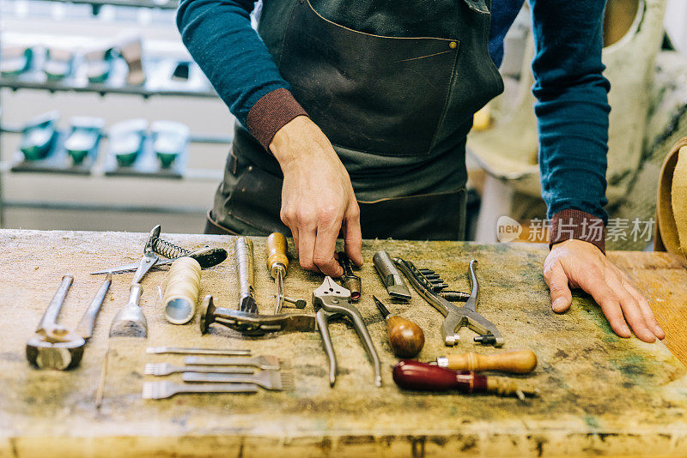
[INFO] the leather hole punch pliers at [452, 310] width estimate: 0.083m
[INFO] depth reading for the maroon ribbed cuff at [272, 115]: 0.959m
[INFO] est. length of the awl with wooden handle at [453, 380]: 0.129m
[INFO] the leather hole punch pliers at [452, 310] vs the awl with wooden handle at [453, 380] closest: the awl with wooden handle
